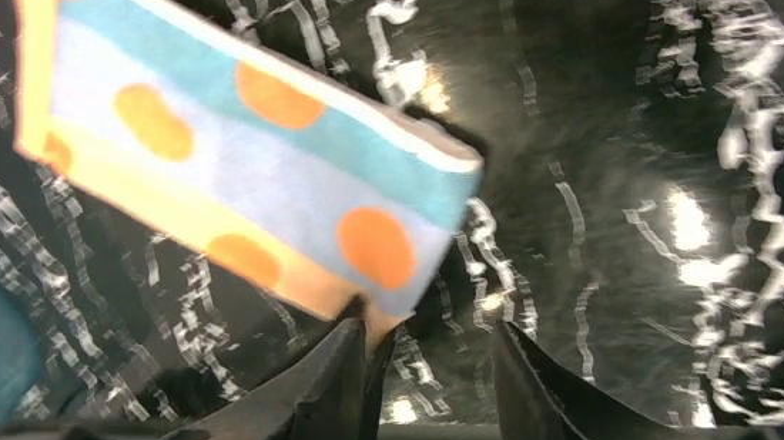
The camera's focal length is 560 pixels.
The maximum extent of the towel at column 308, row 188 is roughly 25.2 cm.
